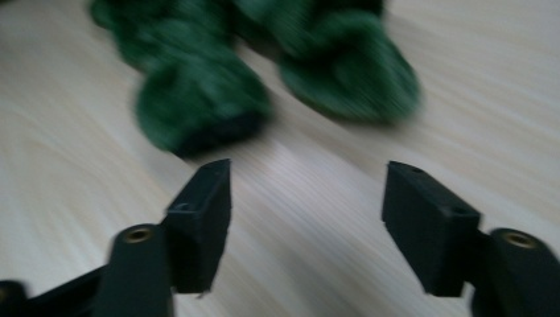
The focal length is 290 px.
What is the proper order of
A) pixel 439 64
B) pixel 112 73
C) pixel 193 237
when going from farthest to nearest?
pixel 112 73 → pixel 439 64 → pixel 193 237

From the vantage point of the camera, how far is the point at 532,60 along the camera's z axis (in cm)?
17.8

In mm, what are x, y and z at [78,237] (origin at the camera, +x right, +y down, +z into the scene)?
(-99, 39, 141)

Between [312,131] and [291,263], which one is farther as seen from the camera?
[312,131]

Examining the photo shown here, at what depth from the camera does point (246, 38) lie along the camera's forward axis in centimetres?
20.6

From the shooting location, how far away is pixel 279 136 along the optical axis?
6.41 inches

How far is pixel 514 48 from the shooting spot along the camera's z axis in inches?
7.29

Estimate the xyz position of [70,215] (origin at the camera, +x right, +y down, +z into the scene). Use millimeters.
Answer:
(-108, 30, 147)

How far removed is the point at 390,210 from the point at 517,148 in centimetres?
10.4

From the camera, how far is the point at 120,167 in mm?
161

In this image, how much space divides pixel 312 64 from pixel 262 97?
3.7cm

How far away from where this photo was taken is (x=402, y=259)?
12.3 cm

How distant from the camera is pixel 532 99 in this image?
6.40 inches

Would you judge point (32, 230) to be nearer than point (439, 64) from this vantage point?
Yes

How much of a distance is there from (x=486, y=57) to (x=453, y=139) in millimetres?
74

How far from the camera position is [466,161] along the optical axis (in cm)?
14.5

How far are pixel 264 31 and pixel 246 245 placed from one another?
12.4 centimetres

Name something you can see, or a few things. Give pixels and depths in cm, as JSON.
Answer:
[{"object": "blurred plush toy", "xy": [198, 99], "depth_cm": 15.1}]
